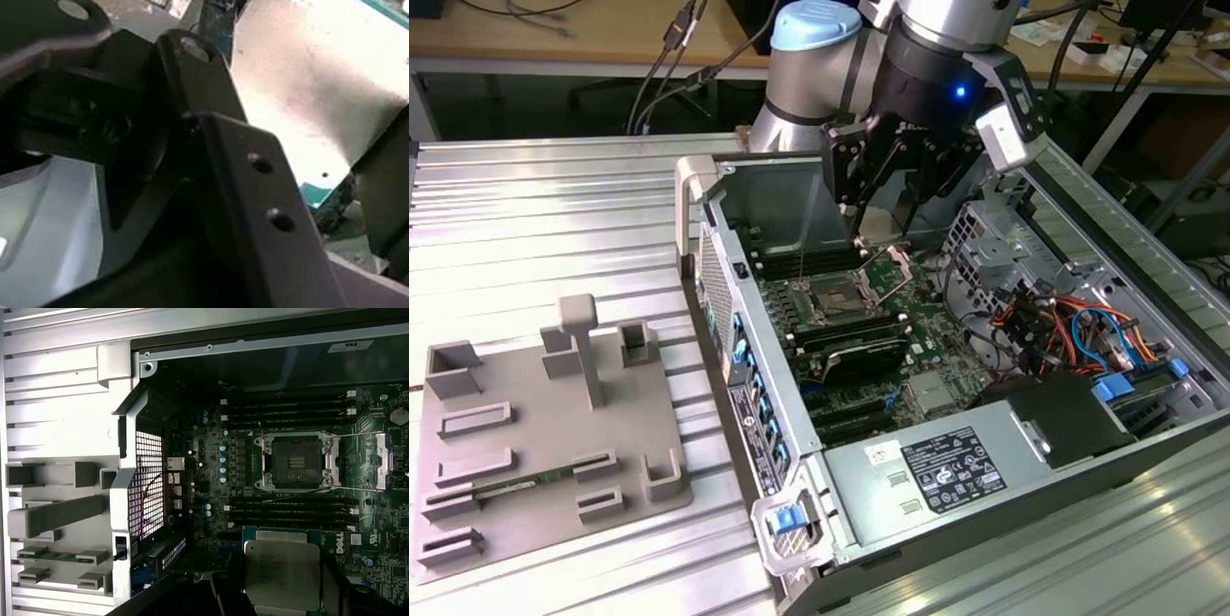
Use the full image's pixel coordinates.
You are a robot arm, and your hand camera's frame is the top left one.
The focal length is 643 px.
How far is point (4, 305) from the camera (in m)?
0.25
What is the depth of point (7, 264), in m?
0.27
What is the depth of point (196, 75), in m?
0.11
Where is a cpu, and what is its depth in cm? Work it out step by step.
Pixel: (335, 65)
Endpoints: (242, 3), (382, 128)
Size in the image = √((382 − 242)² + (128 − 3)²) = 188 px
Actual size ≈ 4.5 cm
Depth = focal length × actual size ÷ size in the image = 643 × 4.5 ÷ 188 = 15.4 cm
